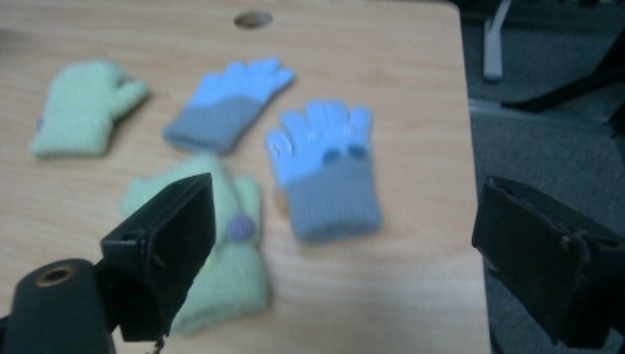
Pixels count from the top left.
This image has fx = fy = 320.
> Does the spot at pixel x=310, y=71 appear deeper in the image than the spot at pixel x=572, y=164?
No
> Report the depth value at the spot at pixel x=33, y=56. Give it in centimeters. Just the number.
36.8
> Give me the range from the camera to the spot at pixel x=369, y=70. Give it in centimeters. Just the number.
31.9
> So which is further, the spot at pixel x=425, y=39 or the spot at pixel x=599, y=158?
spot at pixel x=599, y=158
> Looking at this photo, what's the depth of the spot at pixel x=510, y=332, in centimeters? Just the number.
72.9
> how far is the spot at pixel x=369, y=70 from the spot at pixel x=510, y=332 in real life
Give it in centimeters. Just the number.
73.8
